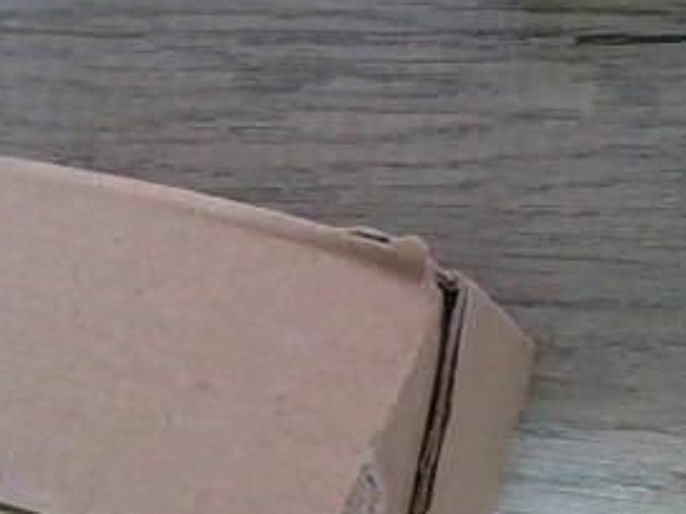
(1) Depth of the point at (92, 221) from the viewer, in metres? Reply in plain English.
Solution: In camera coordinates, the point at (92, 221) has a depth of 0.117 m.
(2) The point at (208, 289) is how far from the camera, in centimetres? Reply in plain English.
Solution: The camera is separated from the point at (208, 289) by 10.6 cm.
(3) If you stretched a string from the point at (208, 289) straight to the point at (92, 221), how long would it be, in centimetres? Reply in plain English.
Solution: From the point at (208, 289) to the point at (92, 221) it is 2.0 cm.
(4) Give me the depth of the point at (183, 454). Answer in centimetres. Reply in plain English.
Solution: The point at (183, 454) sits 9.2 cm from the camera.
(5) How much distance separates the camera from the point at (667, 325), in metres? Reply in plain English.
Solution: The estimated depth of the point at (667, 325) from the camera is 0.187 m.
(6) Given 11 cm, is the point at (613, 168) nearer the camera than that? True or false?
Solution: False.
